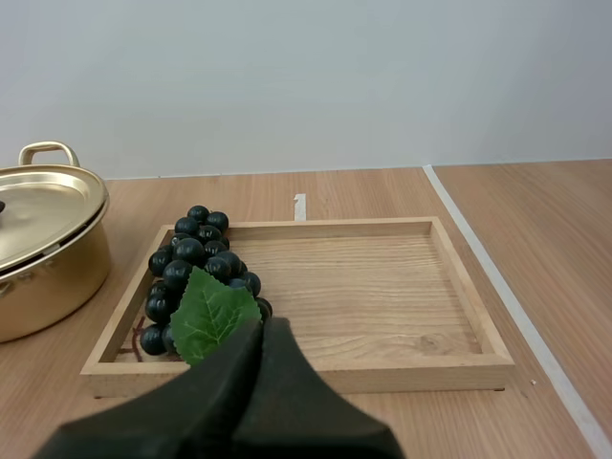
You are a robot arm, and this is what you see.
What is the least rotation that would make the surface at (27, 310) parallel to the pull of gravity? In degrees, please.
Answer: 12 degrees
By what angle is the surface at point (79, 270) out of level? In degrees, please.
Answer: 77 degrees
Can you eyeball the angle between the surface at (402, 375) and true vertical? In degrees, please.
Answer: 4 degrees
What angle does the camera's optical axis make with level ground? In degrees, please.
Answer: 35 degrees
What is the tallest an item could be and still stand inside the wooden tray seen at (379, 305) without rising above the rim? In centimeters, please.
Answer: 1.6 centimetres
